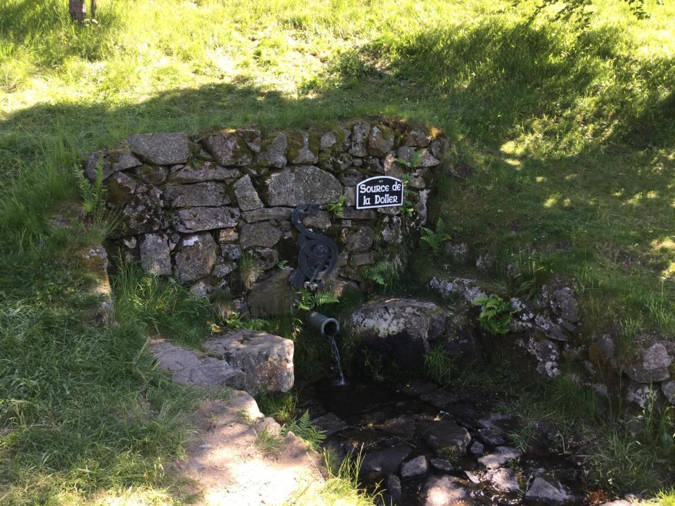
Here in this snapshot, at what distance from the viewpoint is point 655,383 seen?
14.3ft

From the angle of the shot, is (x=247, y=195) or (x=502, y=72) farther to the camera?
(x=502, y=72)

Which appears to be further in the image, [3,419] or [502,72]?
[502,72]

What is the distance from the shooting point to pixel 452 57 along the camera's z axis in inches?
347

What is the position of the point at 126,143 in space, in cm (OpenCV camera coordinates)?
(-207, -107, 528)

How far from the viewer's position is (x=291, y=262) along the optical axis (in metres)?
6.02

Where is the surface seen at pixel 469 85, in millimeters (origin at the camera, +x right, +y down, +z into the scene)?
(2068, -2622, 8398)

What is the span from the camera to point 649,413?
433 centimetres

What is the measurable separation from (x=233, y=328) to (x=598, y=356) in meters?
3.42

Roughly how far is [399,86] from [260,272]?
4.25 m

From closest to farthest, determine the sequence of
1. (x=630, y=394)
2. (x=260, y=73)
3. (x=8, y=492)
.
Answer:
(x=8, y=492) → (x=630, y=394) → (x=260, y=73)

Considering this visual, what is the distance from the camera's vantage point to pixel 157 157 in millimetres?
5277

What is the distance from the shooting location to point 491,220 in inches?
249

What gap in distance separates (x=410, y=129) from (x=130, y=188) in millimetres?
3345

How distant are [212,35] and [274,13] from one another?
140cm

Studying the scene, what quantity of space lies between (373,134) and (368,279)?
171 cm

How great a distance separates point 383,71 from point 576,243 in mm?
4550

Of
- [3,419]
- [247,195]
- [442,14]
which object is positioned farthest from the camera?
[442,14]

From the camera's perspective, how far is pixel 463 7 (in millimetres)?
10109

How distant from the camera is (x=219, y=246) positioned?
562 centimetres

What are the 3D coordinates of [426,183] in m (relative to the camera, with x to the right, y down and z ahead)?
(1.11, -0.87, 6.71)

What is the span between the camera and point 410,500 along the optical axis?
4070 mm

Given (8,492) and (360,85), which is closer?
(8,492)
